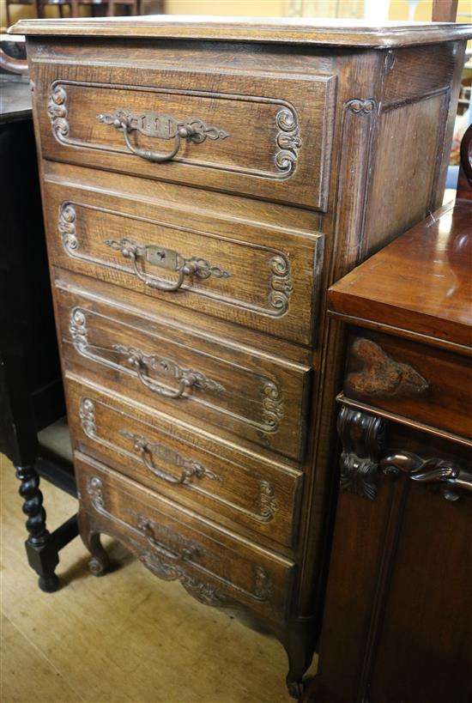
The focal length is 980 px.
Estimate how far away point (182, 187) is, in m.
1.75
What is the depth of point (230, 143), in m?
1.64
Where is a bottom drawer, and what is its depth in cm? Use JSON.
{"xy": [183, 543], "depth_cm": 214.3}
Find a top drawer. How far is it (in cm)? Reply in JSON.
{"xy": [193, 127], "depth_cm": 166.6}
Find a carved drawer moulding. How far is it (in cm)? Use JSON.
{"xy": [281, 125], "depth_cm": 156.7}
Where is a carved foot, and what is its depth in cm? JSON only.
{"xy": [97, 555], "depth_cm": 251.4}
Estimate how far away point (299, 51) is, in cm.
151.9
